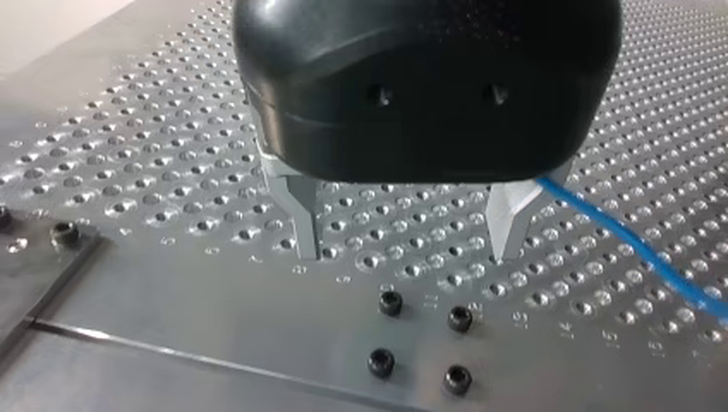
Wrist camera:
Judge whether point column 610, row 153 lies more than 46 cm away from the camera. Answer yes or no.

No.

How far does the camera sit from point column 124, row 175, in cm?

Around 26.6 cm.

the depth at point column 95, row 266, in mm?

Around 218 mm.

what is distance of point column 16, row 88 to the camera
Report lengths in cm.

Around 31.2 cm.

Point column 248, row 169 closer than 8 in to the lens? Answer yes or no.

No.

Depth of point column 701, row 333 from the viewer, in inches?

Around 9.4 in.

